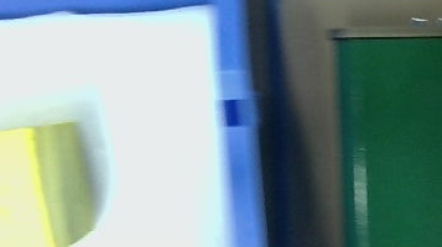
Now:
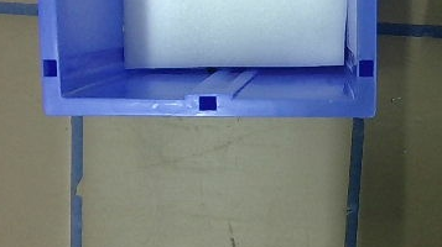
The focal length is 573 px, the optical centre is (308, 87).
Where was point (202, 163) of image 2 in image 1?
out of view
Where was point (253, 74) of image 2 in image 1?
out of view
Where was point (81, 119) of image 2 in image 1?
out of view
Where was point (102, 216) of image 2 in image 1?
out of view
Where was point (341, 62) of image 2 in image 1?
out of view
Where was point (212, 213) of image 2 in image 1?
out of view
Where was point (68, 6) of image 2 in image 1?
out of view
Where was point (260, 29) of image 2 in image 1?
out of view
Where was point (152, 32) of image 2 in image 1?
out of view
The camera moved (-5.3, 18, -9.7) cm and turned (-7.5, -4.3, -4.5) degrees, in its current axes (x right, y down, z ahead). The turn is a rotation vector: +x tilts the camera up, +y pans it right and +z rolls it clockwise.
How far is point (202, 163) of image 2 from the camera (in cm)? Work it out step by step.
In image 1: out of view, so can't triangulate
Depth by eye ≈ 50.0 cm
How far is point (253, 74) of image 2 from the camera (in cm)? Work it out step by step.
In image 1: out of view, so can't triangulate
Depth by eye ≈ 44.1 cm
